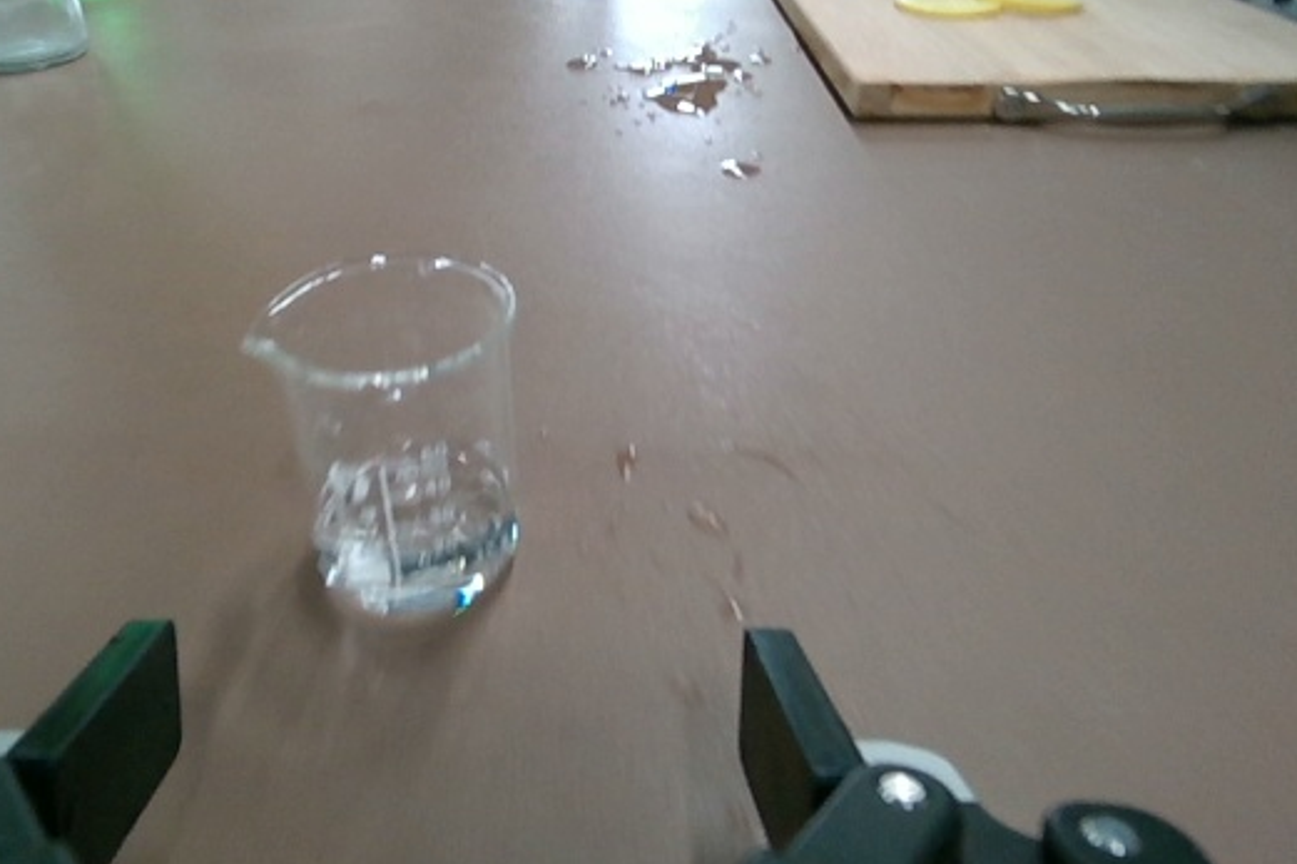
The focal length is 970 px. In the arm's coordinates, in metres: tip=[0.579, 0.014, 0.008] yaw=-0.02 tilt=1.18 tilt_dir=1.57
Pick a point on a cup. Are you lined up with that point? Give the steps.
Cup: at (394, 466)
Going straight down, the gripper lands at: (476, 714)
Error right in the picture ≈ -0.018 m
Error up in the picture ≈ 0.053 m
Picture right, in the arm's axes = (cos(yaw), sin(yaw)) = (cos(-0.02), sin(-0.02)) = (1.000, -0.020)
Picture up, in the arm's axes = (-sin(yaw), cos(yaw)) = (0.020, 1.000)
Move = error right · picture right + error up · picture up = -0.018 · (1.000, -0.020) + 0.053 · (0.020, 1.000) = (-0.017, 0.053) m
New position = tip + move = (0.579, 0.014) + (-0.017, 0.053) = (0.562, 0.067) m
Length of the move = √((-0.017)² + 0.053²) = 0.056 m
Lined up (within 0.02 m)? 0.056 ≥ 0.02, so no
